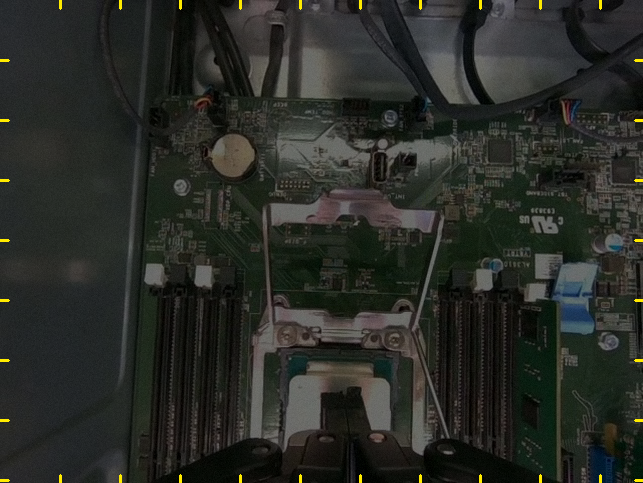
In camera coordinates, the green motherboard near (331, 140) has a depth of 0.184 m.
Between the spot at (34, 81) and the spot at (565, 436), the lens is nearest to the spot at (34, 81).
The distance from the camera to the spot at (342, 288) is 0.178 m.
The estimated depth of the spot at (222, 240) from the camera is 0.180 m.
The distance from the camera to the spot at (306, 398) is 0.166 m.
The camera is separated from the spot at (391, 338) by 0.172 m.
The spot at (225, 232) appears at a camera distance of 0.180 m.
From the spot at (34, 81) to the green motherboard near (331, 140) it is 0.112 m.
